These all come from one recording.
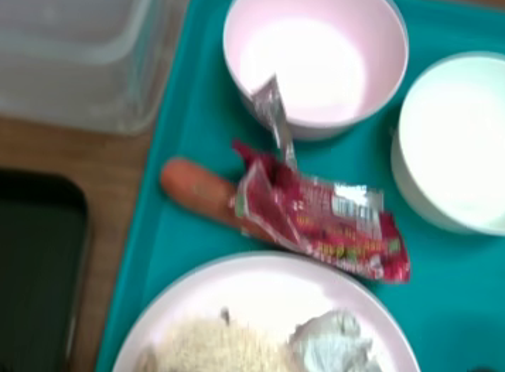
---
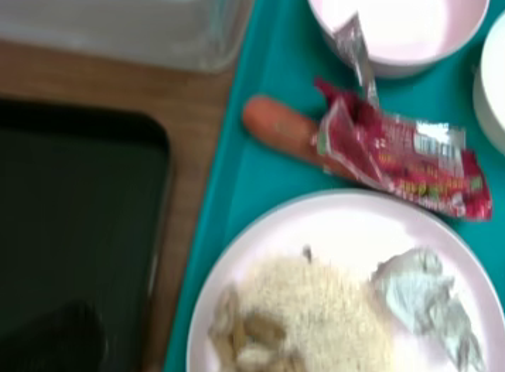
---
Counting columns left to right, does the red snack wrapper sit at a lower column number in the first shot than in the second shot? Yes.
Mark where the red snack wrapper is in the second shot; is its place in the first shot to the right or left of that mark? Left.
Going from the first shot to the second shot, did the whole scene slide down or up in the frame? Up.
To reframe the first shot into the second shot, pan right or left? Left.
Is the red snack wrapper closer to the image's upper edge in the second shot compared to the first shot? Yes.
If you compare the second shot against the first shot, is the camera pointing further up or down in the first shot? Up.
